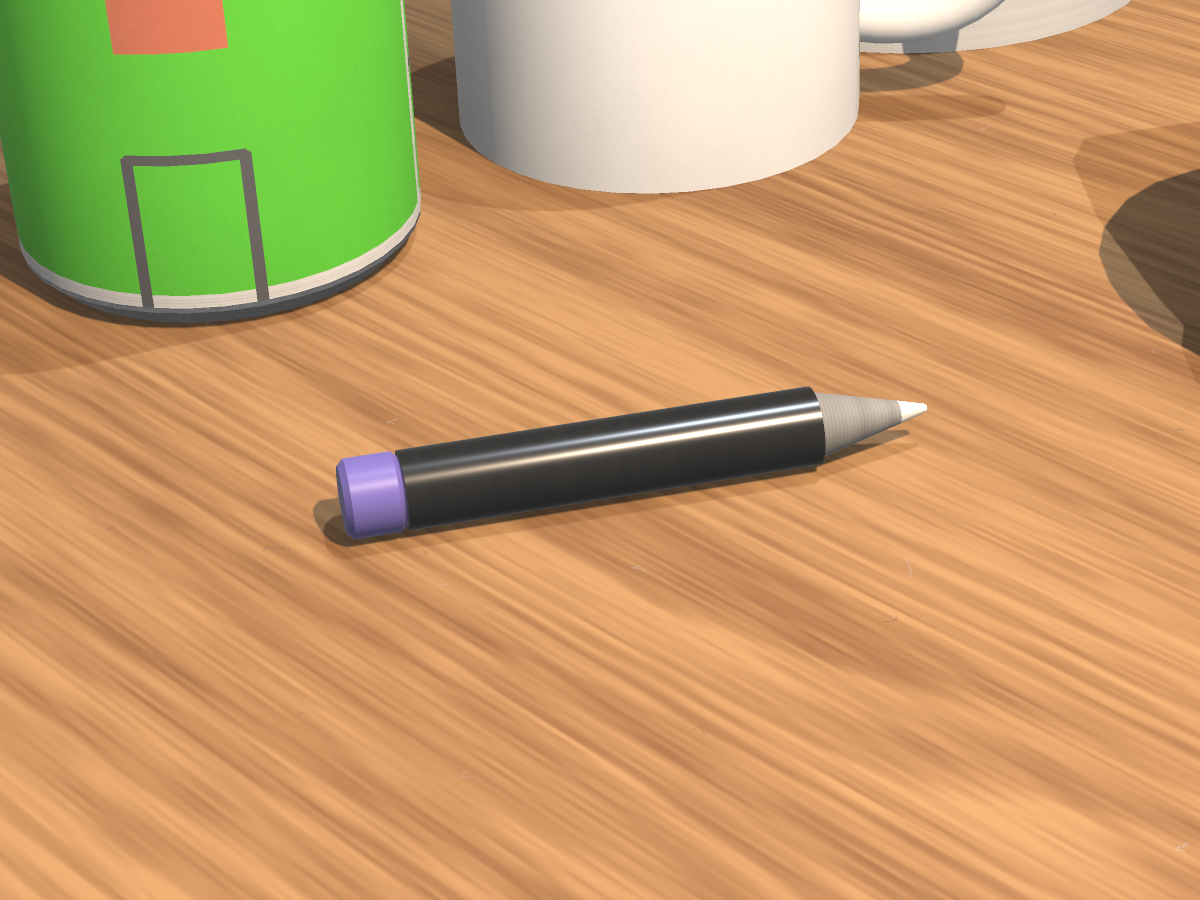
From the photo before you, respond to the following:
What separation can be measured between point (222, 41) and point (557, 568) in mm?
108

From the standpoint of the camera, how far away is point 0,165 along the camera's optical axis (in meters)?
0.49

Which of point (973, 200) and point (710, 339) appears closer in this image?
point (710, 339)

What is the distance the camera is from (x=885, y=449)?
38.9 cm

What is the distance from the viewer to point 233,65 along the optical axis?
407 mm

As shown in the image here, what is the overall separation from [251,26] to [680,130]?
0.09 meters

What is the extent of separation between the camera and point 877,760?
32.4cm

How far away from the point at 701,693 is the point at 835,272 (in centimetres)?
12.5

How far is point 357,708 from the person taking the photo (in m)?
0.34

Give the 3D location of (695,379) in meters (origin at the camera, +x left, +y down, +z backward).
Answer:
(-0.016, -0.012, -0.411)

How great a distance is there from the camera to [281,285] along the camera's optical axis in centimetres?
43.0

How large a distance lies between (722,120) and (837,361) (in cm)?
7.2

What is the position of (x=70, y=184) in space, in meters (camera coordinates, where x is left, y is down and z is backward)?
(0.090, -0.045, -0.422)

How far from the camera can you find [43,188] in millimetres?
427

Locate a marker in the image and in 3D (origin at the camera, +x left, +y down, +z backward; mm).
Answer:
[604,458], at (-1, 1, -372)

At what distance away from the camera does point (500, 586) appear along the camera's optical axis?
1.185 ft

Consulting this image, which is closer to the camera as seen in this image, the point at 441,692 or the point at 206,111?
the point at 441,692
